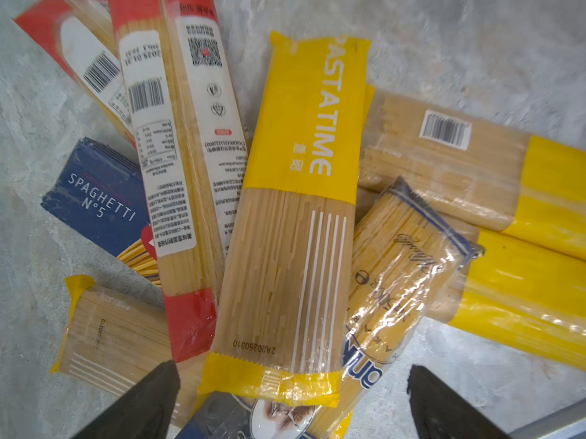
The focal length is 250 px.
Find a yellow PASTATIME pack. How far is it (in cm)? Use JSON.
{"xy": [303, 159], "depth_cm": 17.8}
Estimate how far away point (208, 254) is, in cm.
17.8
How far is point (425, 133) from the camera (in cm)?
20.8
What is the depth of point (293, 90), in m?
0.198
